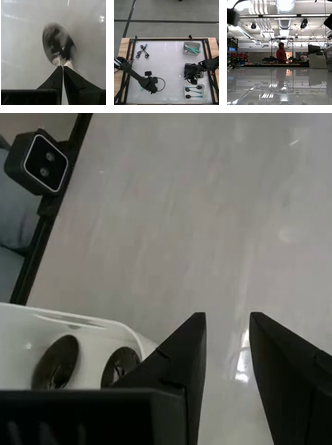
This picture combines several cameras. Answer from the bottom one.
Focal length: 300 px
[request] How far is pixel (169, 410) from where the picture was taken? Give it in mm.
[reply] About 44 millimeters.
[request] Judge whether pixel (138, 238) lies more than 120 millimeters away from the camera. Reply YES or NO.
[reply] YES.
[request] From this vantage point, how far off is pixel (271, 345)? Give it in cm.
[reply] About 7.9 centimeters.
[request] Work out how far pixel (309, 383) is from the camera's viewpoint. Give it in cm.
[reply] About 5.8 centimeters.
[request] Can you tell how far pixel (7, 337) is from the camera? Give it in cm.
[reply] About 23.8 centimeters.
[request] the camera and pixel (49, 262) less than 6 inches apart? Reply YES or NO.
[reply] NO.
